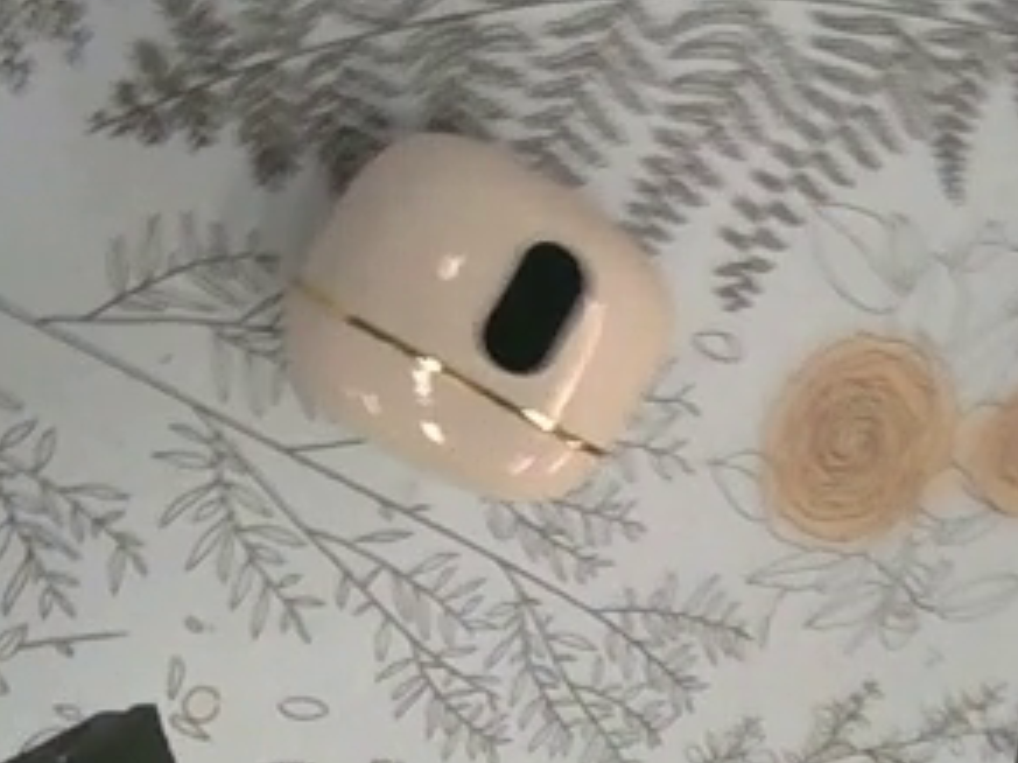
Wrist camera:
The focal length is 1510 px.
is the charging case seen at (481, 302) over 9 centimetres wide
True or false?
False.
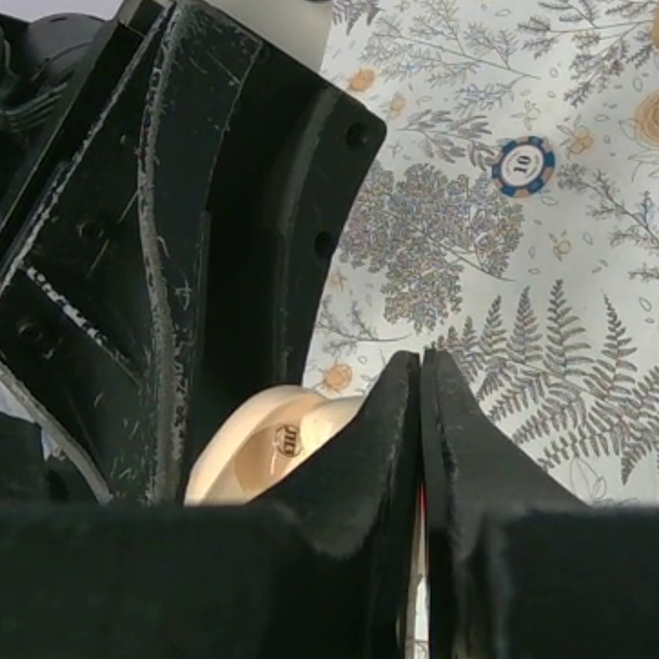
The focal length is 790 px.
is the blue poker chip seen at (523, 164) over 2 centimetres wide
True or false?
True.
